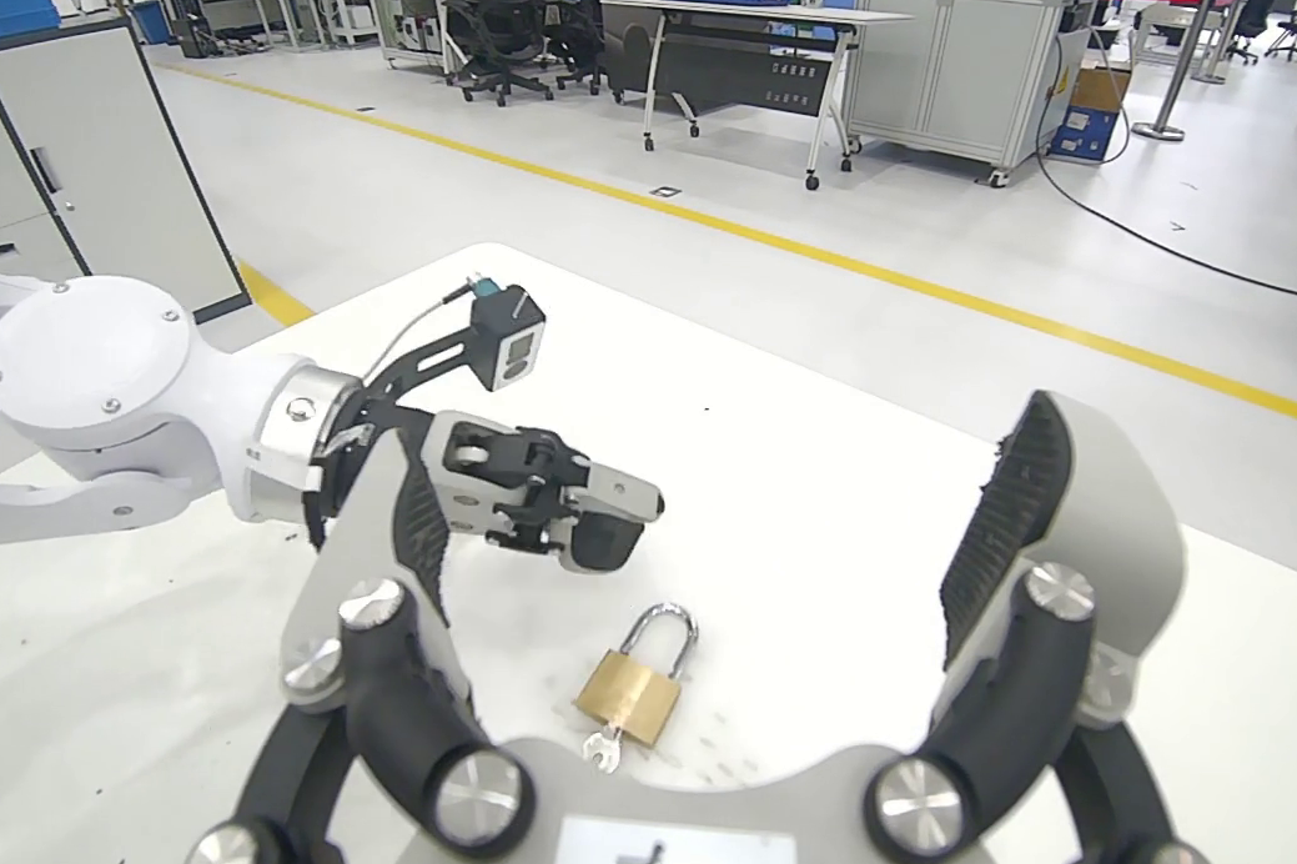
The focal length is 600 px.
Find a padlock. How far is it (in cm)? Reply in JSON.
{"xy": [628, 698], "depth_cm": 30.0}
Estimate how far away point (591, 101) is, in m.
4.490
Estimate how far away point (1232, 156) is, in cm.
336.4
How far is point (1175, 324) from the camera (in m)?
1.987
